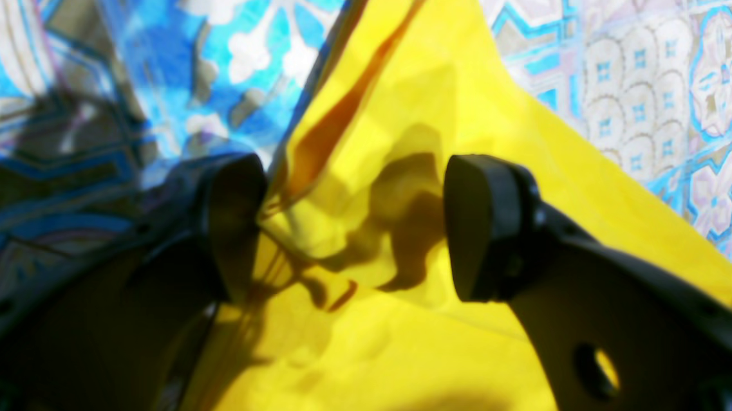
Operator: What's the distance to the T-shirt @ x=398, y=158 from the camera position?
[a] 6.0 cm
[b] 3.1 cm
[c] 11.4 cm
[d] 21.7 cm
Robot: [c]
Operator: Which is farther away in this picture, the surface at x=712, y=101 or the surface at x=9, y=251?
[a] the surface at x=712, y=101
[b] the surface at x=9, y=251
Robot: [a]
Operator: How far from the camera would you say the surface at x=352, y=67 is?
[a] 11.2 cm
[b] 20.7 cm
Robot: [a]
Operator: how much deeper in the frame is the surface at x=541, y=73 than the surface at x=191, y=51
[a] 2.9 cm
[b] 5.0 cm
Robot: [b]
